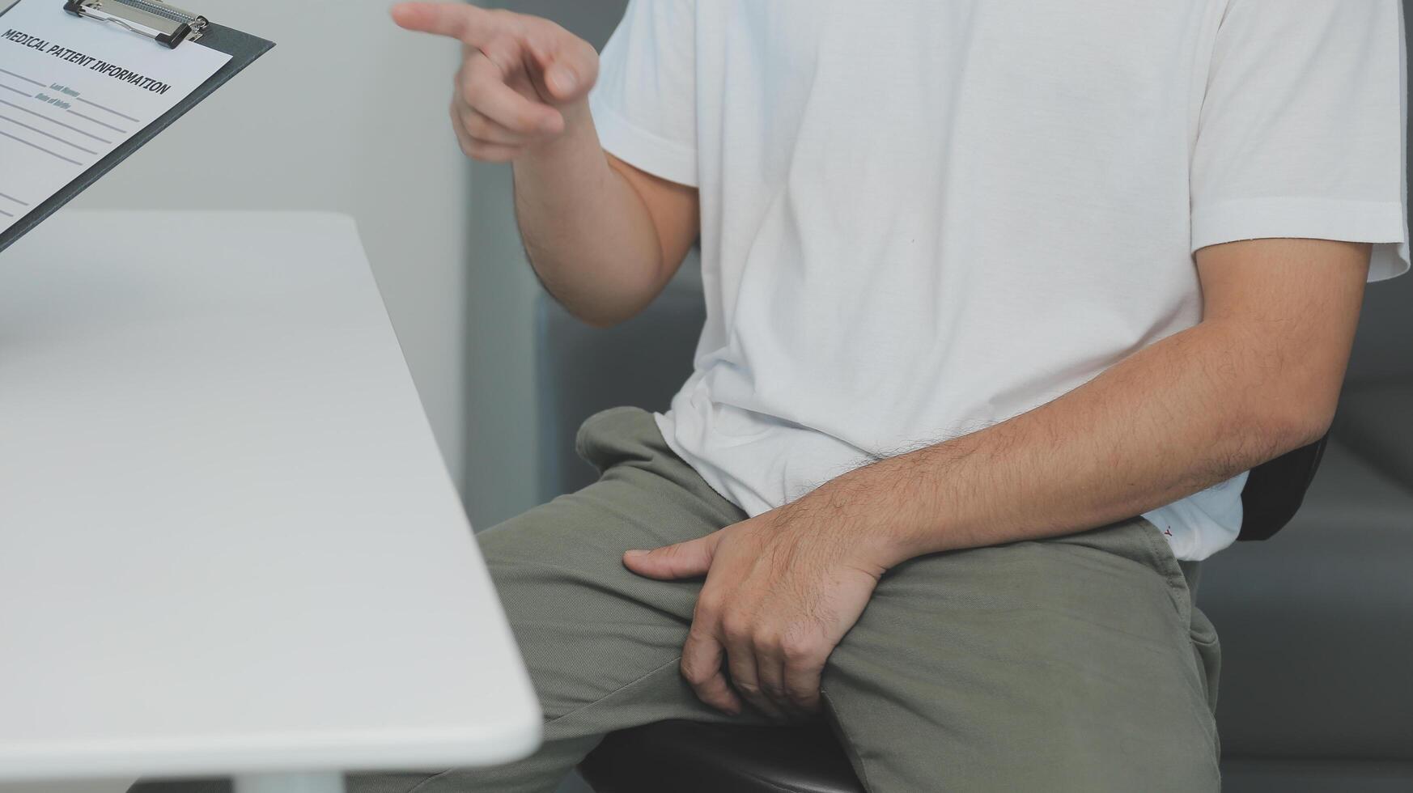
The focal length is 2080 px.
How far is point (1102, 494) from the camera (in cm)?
108.6
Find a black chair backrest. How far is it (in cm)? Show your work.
Position in the image: (1278, 491)
Opposite edges: (1240, 539), (1326, 435)
Apparent size = √((1326 − 1240)² + (539 − 435)²) = 135 px
Actual size ≈ 7.5 cm
Depth = focal length × actual size ÷ apparent size = 2080 × 7.5 ÷ 135 = 115.6 cm
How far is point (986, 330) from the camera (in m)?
1.15
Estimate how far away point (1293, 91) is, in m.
1.09
